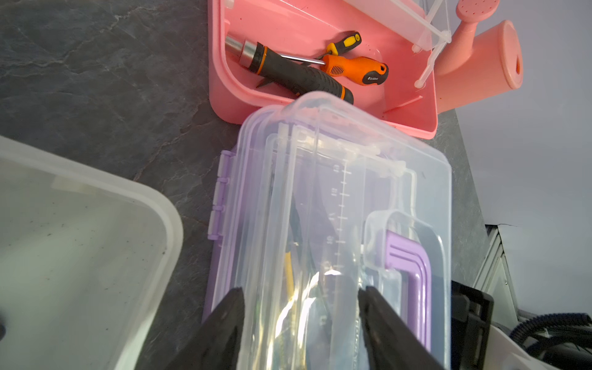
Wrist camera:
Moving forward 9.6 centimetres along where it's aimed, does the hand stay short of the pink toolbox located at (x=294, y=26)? yes
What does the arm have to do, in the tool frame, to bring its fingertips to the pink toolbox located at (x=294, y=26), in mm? left: 3 millimetres, up: 130 millimetres, forward: 224 millimetres
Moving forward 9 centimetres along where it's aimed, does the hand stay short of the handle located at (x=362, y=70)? yes
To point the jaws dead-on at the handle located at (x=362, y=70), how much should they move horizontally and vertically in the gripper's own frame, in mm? right: 81 millimetres, up: 88 millimetres
